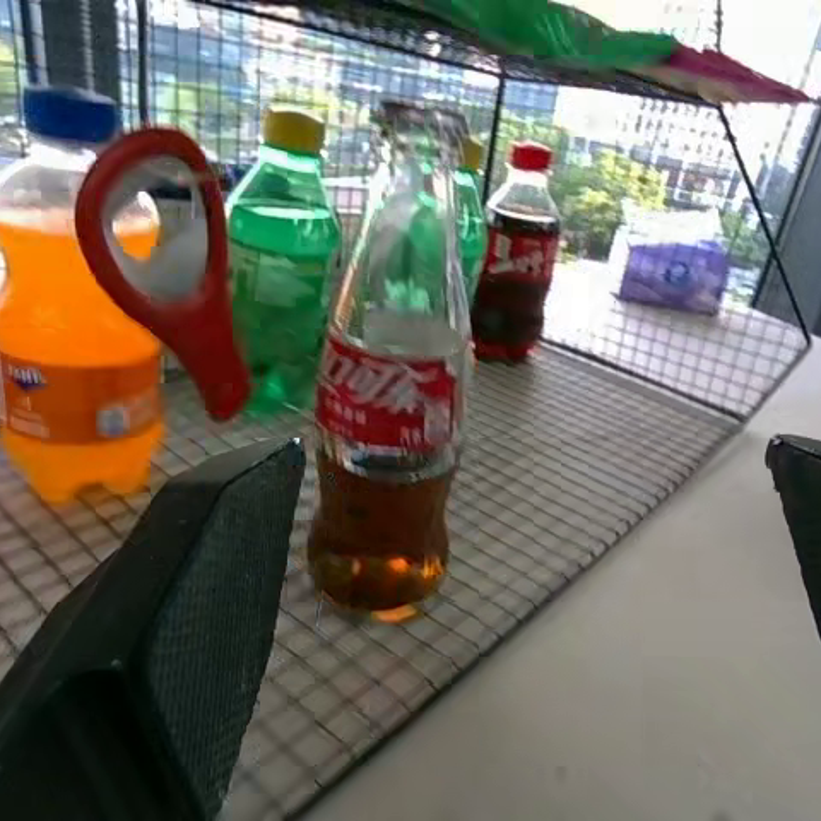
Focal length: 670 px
distance the cap at [59, 112] to the red bottle opener at [173, 291]:
94 mm
breadth of the cap at [59, 112]:
19 mm
the cap at [59, 112] vs the red bottle opener at [173, 291] nearer camera:
the red bottle opener
